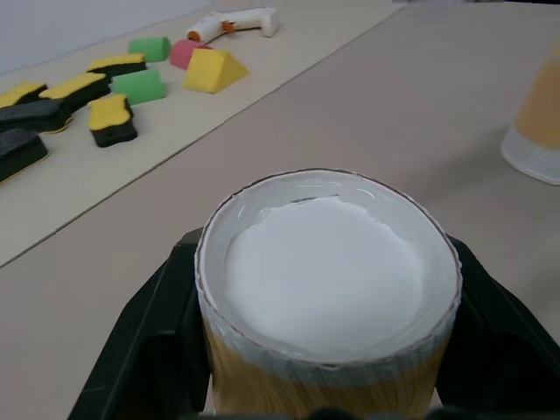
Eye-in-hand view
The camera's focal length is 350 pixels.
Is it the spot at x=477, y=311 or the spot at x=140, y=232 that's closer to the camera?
the spot at x=477, y=311
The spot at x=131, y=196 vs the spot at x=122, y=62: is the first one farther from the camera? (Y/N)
N
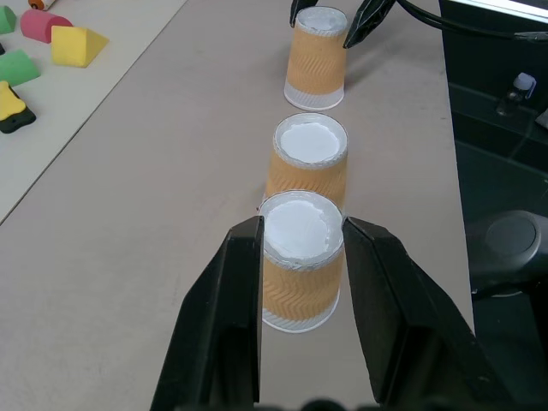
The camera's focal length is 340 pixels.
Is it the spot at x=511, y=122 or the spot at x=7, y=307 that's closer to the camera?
the spot at x=7, y=307
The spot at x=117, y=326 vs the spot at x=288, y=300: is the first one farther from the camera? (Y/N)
Y
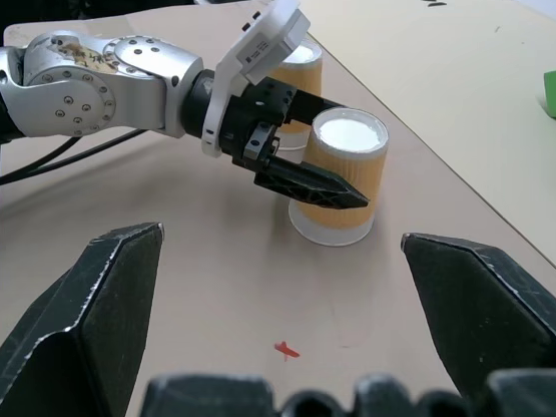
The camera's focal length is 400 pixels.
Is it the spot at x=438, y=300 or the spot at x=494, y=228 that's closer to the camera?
the spot at x=438, y=300
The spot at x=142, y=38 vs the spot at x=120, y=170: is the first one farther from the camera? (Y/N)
N
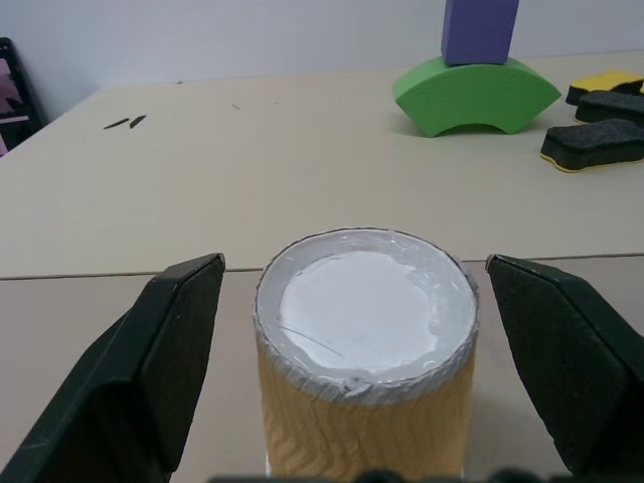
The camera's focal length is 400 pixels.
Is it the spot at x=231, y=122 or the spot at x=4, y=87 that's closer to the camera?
the spot at x=231, y=122
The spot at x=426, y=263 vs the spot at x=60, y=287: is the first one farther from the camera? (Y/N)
N
